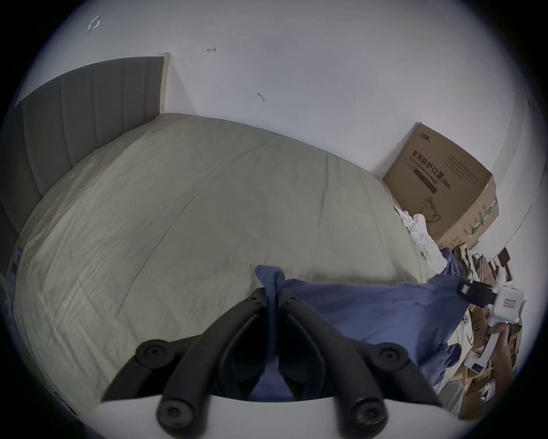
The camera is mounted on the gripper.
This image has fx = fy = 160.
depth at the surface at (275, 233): 319 mm
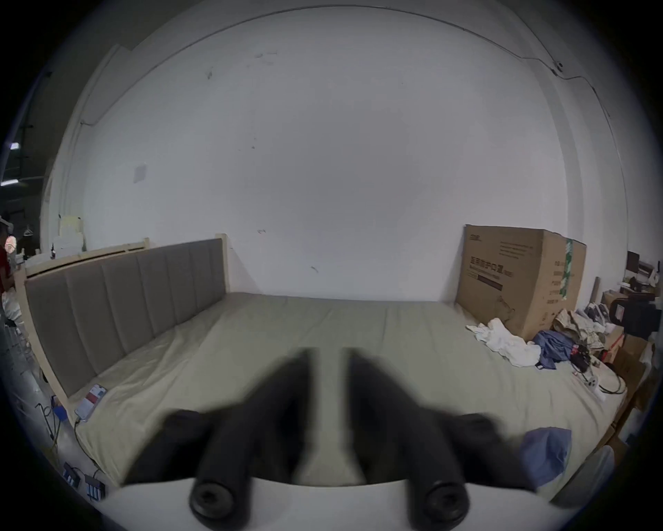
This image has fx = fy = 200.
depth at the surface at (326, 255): 1134 mm
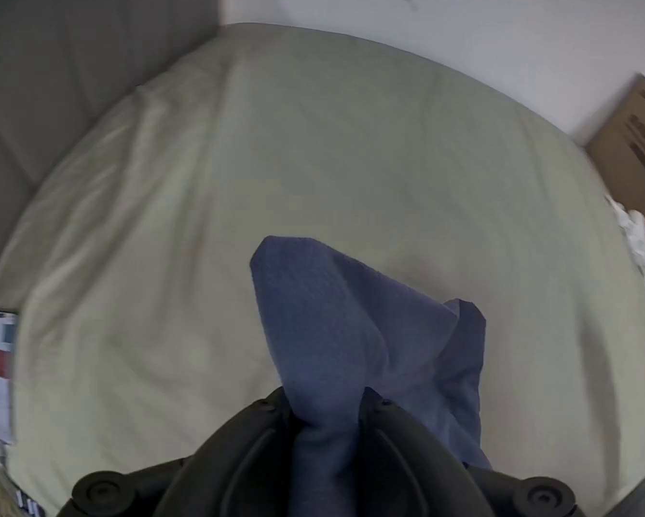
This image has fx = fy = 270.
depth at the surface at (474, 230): 335 mm
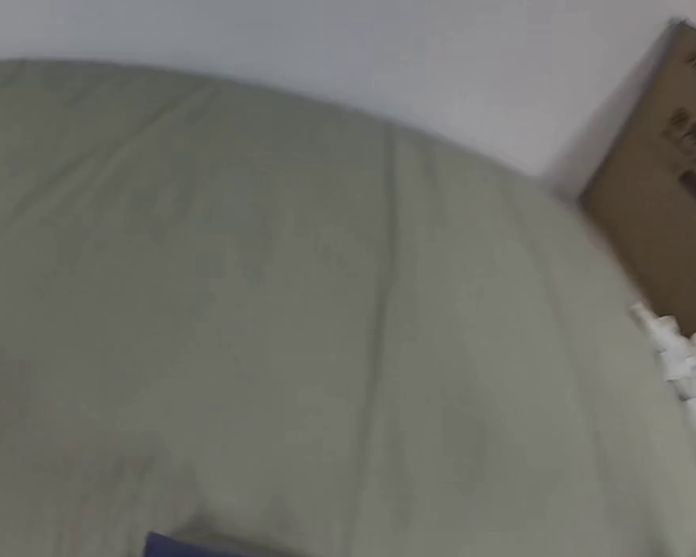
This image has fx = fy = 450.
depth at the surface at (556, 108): 814 mm
